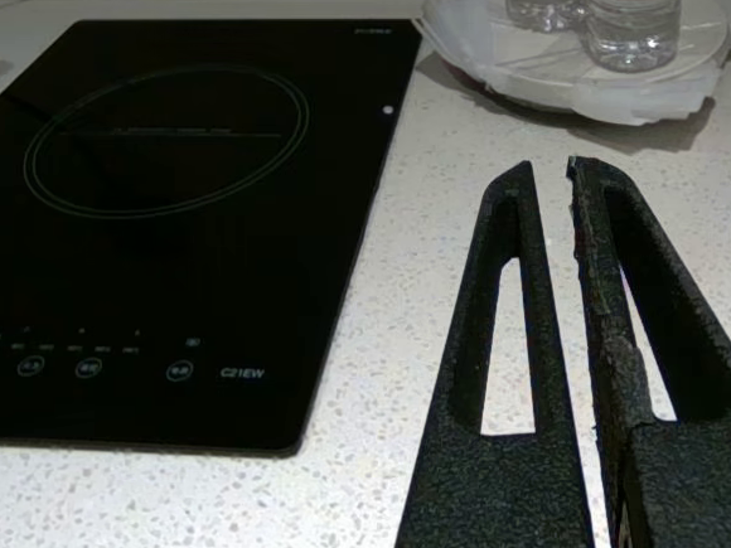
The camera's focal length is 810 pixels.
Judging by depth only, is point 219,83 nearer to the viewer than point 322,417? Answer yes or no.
no
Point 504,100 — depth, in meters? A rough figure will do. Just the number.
0.57
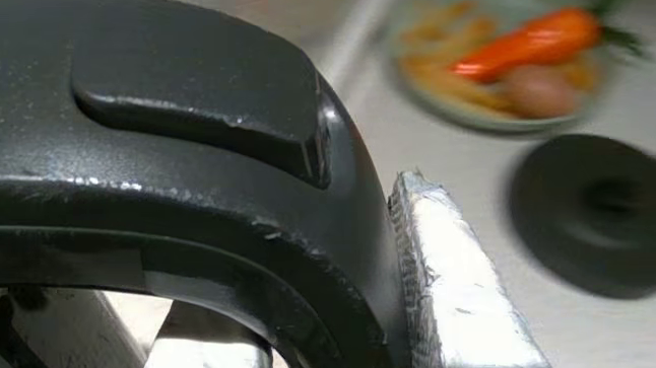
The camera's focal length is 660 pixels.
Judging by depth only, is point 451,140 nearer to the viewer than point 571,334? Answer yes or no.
no
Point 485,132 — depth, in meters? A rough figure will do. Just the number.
0.57
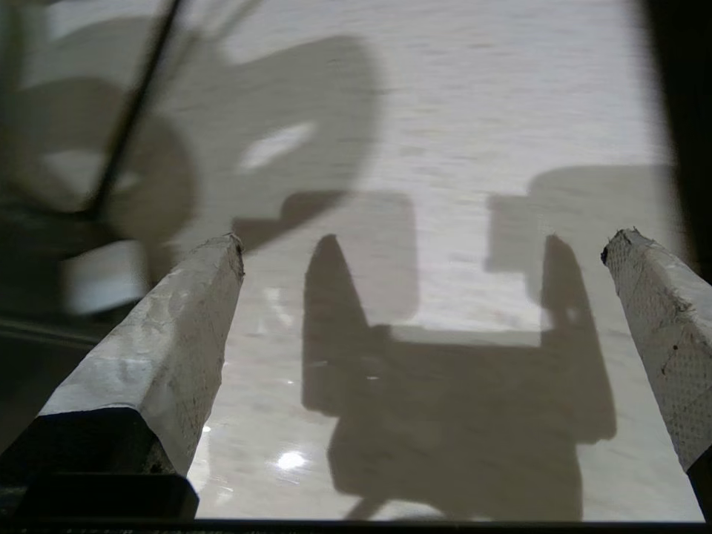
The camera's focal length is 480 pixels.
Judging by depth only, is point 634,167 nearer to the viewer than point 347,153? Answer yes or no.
yes
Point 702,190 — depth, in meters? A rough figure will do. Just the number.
0.16
